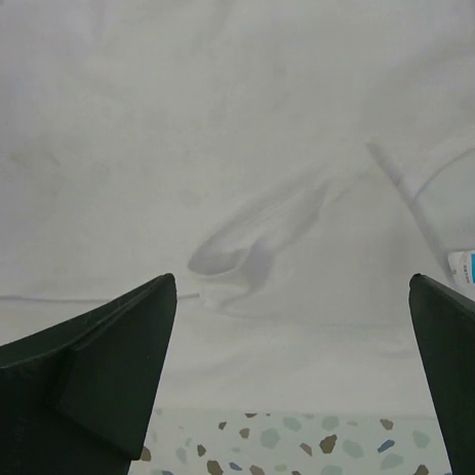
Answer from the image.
**Question:** how far left-right is the white cloth seen at (339, 115) relative to the hand
Use centimeters. Number only. Count right as positive.
**Answer:** 3.0

**Question:** Depth reading at the white cloth seen at (339, 115)? Use centimeters. Number only.
**Answer:** 27.0

